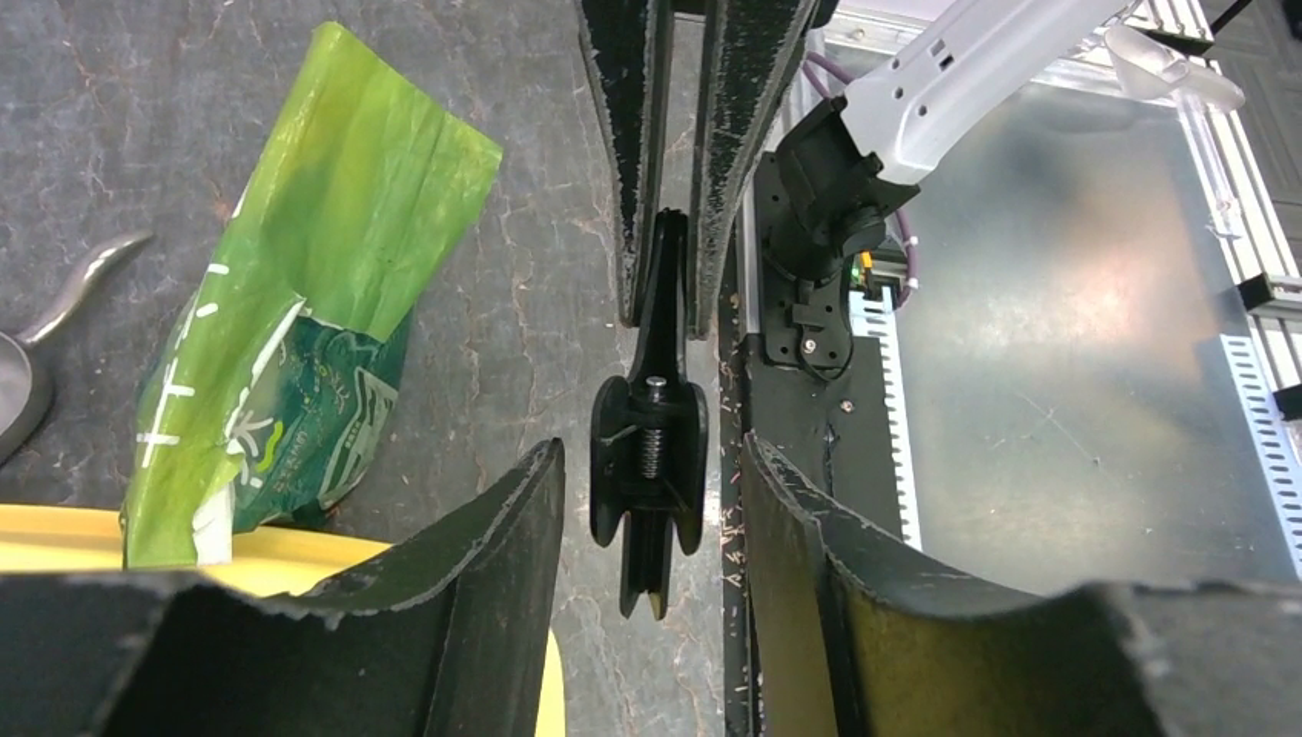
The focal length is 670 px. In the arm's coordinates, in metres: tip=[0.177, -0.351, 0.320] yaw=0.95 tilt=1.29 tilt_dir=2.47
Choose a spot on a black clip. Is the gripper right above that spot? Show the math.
Black clip: at (648, 410)
Where the gripper would land: (653, 453)
Offset right in the image: about -0.003 m
Offset up in the image: about 0.005 m
Image right, in the arm's axes = (cos(yaw), sin(yaw)) = (cos(0.95), sin(0.95)) = (0.582, 0.813)
Image up, in the arm's axes = (-sin(yaw), cos(yaw)) = (-0.813, 0.582)
Move = offset right * image right + offset up * image up = -0.003 * (0.582, 0.813) + 0.005 * (-0.813, 0.582) = (-0.006, 0.000) m
Goal = tip + move = (0.177, -0.351) + (-0.006, 0.000) = (0.171, -0.351) m
Length of the move = sqrt((-0.006)^2 + 0.000^2) = 0.006 m
Lined up (within 0.02 m)? 0.006 < 0.02, so yes
